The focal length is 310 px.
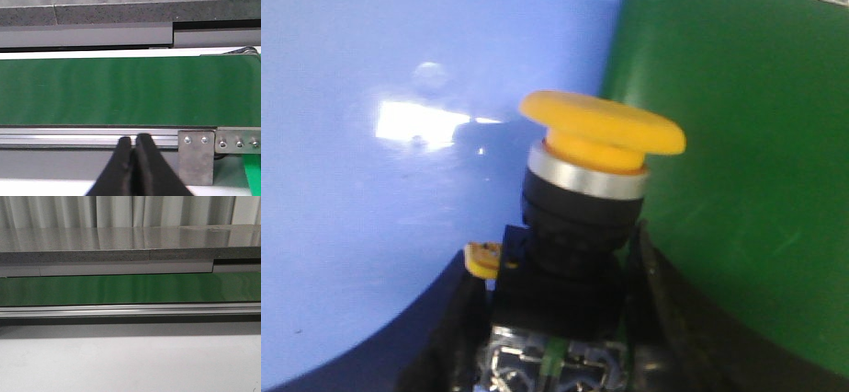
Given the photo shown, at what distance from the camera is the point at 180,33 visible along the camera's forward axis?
60.2cm

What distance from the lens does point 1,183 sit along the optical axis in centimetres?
34.8

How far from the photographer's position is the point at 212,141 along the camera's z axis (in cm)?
29.3

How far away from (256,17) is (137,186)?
0.54 meters

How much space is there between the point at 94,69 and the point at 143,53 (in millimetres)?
217

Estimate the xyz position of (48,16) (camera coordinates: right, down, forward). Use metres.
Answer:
(-0.158, -0.158, 0.590)

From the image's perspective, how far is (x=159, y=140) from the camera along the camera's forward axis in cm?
30.3

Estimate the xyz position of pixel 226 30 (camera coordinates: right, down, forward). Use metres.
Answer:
(0.184, -0.129, 0.588)

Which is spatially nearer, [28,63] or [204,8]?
[28,63]

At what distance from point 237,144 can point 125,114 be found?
0.362 feet

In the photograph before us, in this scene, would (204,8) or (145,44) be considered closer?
(204,8)

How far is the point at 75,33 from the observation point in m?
0.62

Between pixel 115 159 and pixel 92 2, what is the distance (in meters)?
0.52

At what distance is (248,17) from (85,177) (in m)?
0.41

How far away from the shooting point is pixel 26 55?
2.067ft

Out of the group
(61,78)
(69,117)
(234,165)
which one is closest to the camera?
(69,117)

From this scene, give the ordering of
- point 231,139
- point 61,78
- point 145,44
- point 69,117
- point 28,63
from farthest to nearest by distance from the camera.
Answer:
point 145,44
point 28,63
point 61,78
point 69,117
point 231,139

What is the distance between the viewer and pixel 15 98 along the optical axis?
0.36 meters

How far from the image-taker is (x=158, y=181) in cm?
8.3

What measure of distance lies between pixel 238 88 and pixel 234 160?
8.0cm

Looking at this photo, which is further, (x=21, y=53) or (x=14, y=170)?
(x=21, y=53)

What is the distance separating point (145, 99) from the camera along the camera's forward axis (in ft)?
1.11

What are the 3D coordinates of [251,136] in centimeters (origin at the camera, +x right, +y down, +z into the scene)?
(11.0, 3.5, 28.5)
